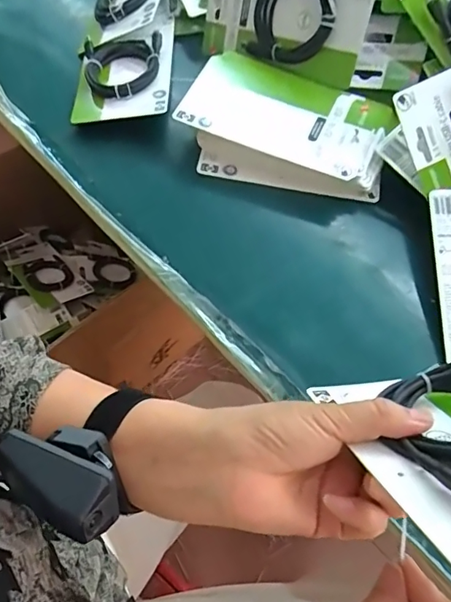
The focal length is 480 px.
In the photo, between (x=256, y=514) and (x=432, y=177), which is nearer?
(x=256, y=514)

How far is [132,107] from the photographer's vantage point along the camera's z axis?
50.5 cm

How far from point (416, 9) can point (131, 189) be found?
0.306 metres

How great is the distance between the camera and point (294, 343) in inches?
16.36

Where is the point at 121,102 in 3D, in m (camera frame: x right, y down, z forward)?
(-0.109, -0.203, 0.509)

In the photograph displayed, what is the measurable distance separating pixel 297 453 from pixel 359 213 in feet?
1.036

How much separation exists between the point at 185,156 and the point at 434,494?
15.36 inches

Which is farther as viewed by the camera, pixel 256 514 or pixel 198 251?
pixel 198 251

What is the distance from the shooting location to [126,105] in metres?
0.506

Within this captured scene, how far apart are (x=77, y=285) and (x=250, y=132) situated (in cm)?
47.0

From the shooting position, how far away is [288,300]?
436mm

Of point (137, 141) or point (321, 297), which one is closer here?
point (321, 297)

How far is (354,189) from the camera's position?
1.570ft

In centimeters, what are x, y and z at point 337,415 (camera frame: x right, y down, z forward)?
(5.7, 6.0, 24.8)

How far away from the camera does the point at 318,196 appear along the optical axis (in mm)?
498

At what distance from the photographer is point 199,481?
0.784 ft

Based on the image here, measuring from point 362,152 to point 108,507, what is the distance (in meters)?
0.398

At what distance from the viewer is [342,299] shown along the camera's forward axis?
440 mm

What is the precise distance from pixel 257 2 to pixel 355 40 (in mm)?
111

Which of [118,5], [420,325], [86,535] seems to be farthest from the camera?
[118,5]

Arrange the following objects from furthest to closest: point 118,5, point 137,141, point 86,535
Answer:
point 118,5
point 137,141
point 86,535

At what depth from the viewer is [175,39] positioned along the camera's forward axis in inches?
23.34

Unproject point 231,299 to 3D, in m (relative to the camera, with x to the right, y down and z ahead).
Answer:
(0.004, 0.000, 0.429)
